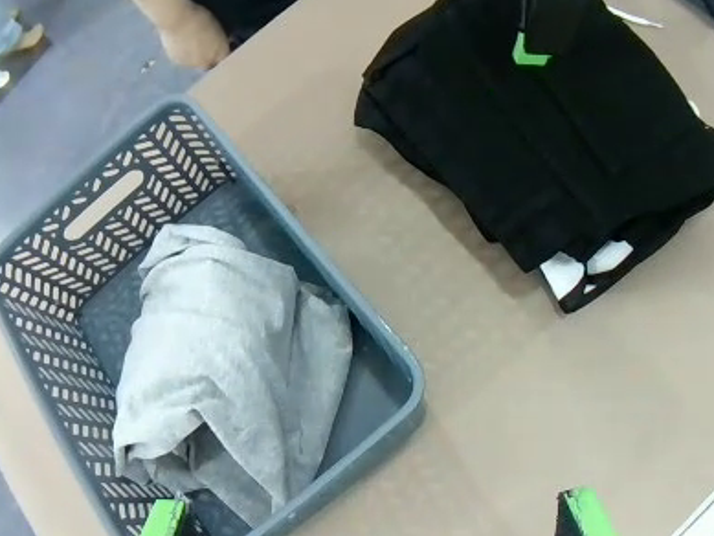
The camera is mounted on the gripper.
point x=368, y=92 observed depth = 50.0cm
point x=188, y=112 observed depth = 49.5cm
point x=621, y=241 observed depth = 47.6cm
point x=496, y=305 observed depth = 51.2cm
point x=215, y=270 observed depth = 46.2cm
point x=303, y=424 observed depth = 48.0cm
